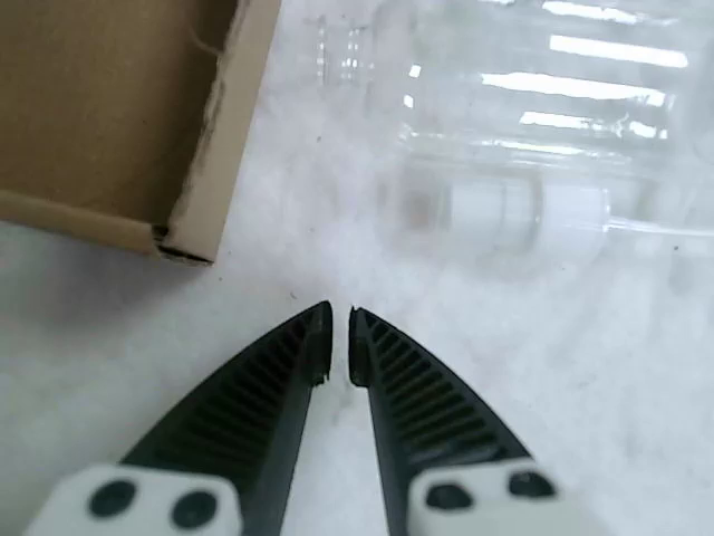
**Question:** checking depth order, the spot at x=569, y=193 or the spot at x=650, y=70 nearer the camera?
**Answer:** spot at x=569, y=193

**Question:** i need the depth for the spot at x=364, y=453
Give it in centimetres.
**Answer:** 13.9

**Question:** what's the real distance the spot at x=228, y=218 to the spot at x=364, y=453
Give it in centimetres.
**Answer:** 7.6

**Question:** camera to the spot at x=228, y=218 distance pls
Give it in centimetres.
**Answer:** 14.1

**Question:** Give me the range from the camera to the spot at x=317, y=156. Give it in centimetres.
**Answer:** 14.5

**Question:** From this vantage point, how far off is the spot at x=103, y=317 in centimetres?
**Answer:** 13.6

